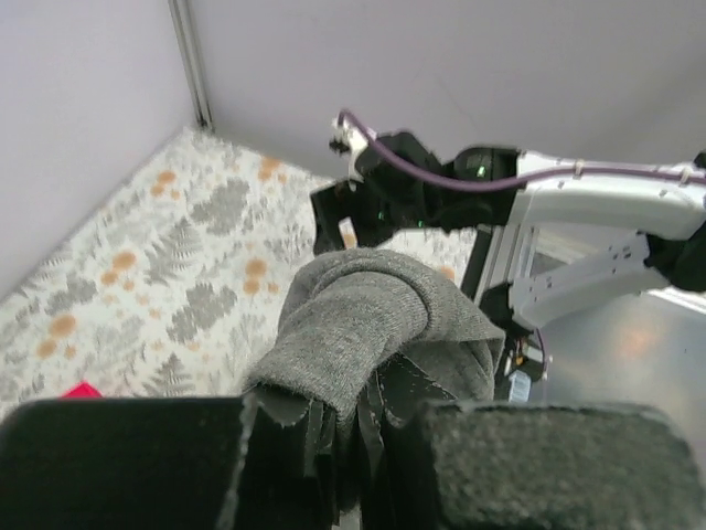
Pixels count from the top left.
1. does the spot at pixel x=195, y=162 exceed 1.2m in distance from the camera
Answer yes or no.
no
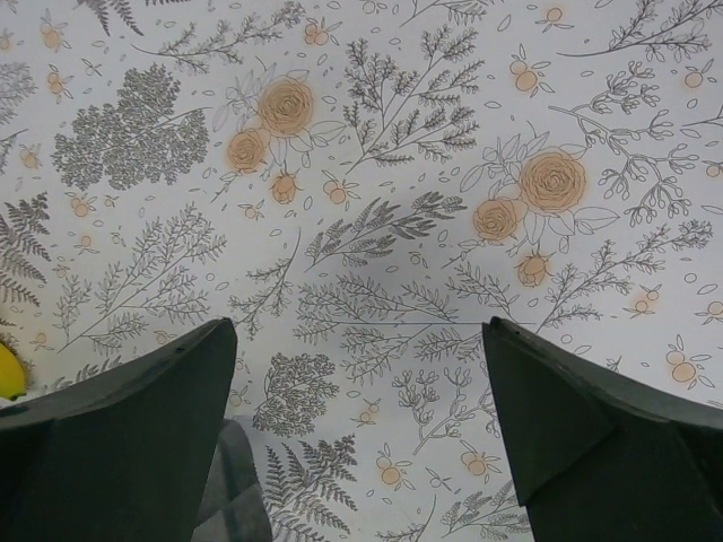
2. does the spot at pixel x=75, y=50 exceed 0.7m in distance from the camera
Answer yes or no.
no
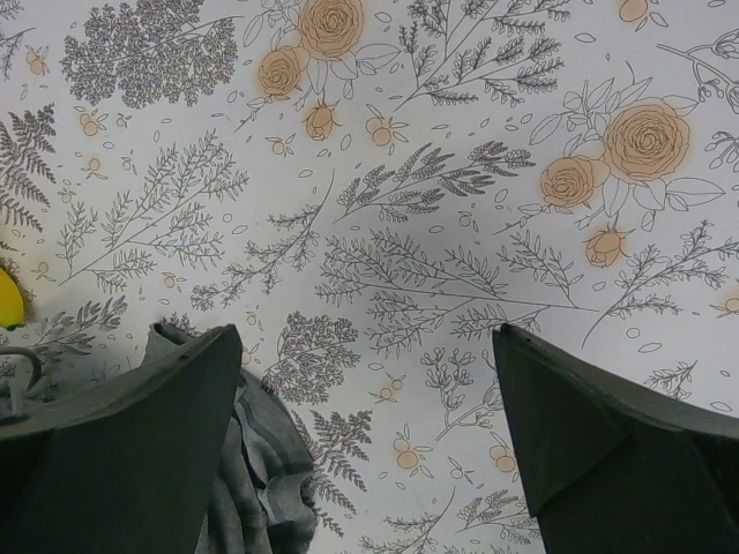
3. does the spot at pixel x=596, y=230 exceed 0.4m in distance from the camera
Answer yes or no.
no
